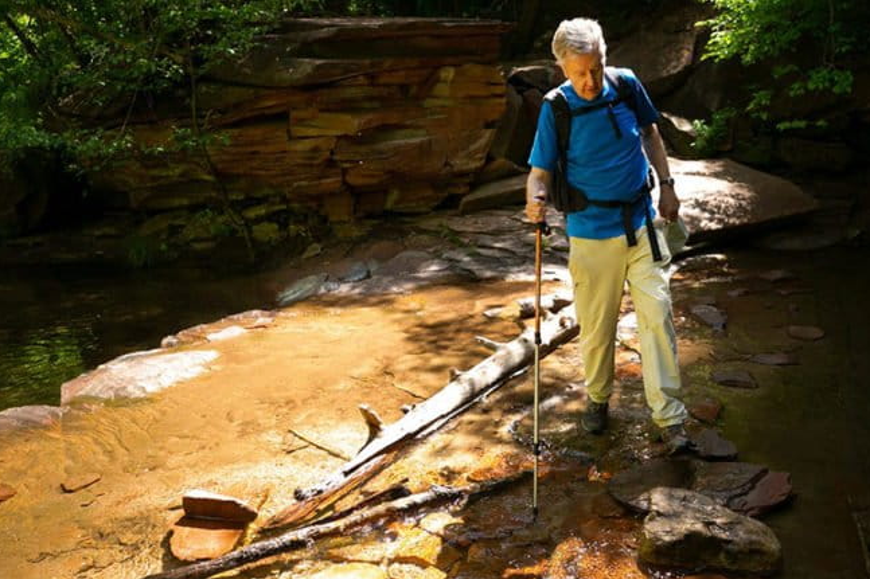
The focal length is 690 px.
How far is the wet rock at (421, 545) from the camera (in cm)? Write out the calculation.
Endpoints: (394, 549), (442, 548)
Actual size ~ 23.4 cm
Size in pixels = sqrt((442 - 394)**2 + (549 - 548)**2) = 48 px
Distance from the camera = focal length * actual size / size in pixels = 690 * 23.4 / 48 = 336.4 cm
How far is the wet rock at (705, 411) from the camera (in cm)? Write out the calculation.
Endpoints: (688, 409), (723, 409)
Actual size ~ 22.6 cm
Size in pixels = 723 - 688 = 35 px
Distance from the camera = focal length * actual size / size in pixels = 690 * 22.6 / 35 = 445.5 cm
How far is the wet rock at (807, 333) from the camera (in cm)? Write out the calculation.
Endpoints: (787, 332), (824, 334)
Actual size ~ 31.5 cm
Size in pixels = sqrt((824 - 787)**2 + (334 - 332)**2) = 37 px
Distance from the camera = focal length * actual size / size in pixels = 690 * 31.5 / 37 = 587.4 cm
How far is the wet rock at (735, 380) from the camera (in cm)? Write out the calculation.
Endpoints: (711, 377), (756, 380)
Actual size ~ 32.2 cm
Size in pixels = sqrt((756 - 711)**2 + (380 - 377)**2) = 45 px
Distance from the camera = focal length * actual size / size in pixels = 690 * 32.2 / 45 = 493.7 cm
